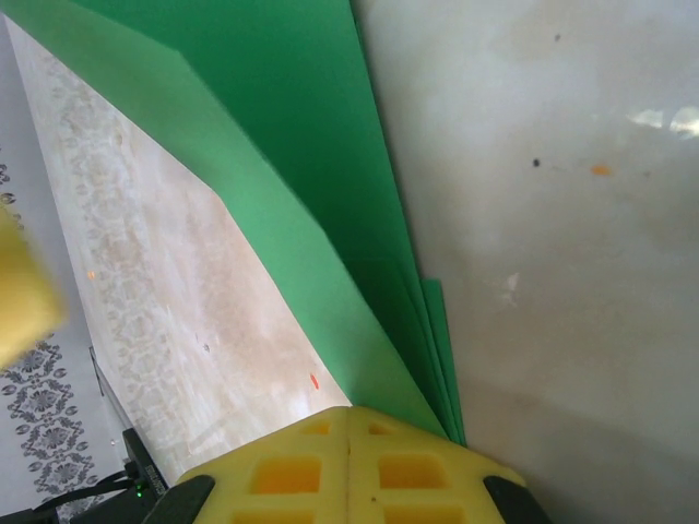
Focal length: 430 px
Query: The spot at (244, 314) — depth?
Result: 134 millimetres
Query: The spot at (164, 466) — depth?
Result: 327 millimetres
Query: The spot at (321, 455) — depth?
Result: 69 millimetres
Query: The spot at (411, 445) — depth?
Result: 72 millimetres
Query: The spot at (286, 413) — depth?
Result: 128 millimetres
